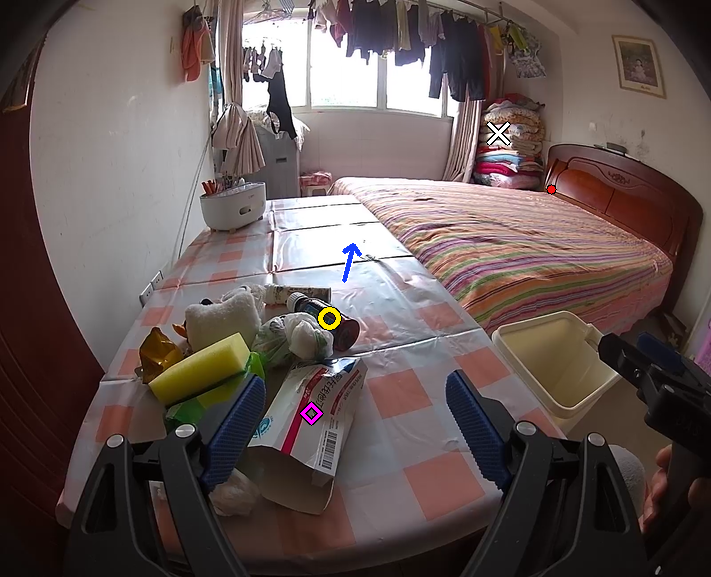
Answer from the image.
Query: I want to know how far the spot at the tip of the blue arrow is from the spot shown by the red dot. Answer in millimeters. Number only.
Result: 2440
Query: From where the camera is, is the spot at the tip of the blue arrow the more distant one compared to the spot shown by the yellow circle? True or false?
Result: true
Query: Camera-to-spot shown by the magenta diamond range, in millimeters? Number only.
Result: 211
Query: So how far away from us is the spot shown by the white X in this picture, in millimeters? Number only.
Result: 2124
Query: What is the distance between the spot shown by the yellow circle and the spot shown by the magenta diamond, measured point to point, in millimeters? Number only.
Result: 131
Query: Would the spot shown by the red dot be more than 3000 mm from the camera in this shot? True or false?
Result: false
